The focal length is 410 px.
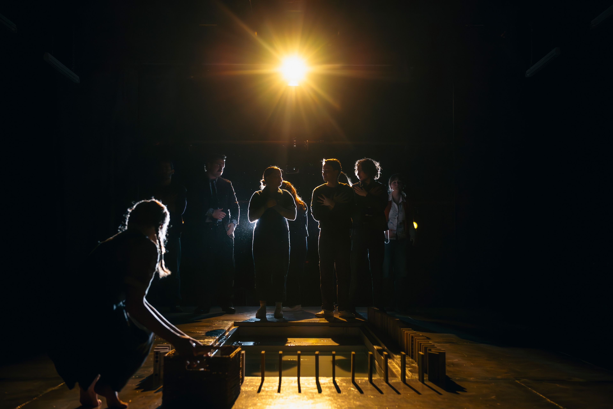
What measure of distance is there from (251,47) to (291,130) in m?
1.23

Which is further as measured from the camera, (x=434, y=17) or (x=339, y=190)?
(x=434, y=17)

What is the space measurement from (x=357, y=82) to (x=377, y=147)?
985 millimetres

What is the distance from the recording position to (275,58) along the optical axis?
5.63 m

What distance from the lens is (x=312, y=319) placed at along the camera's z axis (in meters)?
4.36

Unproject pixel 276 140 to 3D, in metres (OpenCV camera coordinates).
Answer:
(-0.43, -0.91, 5.92)

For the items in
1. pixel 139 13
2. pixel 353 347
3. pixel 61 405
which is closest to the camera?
pixel 61 405

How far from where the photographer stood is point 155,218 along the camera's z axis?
6.62ft

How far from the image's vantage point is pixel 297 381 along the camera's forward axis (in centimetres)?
234

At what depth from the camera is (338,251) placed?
428 centimetres

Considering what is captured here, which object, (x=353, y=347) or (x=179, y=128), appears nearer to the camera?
(x=353, y=347)

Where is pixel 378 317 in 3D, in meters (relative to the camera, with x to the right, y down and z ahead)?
(0.69, 1.08, 3.98)

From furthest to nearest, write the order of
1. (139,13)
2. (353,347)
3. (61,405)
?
(139,13)
(353,347)
(61,405)

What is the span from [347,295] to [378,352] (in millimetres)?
1333

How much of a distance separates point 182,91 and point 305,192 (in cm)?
224

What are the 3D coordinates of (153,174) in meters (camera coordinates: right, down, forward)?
(-2.11, -0.41, 5.70)

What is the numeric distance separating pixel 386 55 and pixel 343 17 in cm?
92

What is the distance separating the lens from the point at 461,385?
2.34 m

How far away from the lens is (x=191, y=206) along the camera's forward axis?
508 cm

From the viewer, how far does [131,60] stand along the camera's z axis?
5.64 metres

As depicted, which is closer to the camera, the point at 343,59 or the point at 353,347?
the point at 353,347

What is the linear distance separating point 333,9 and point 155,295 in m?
4.31

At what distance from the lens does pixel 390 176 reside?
534cm
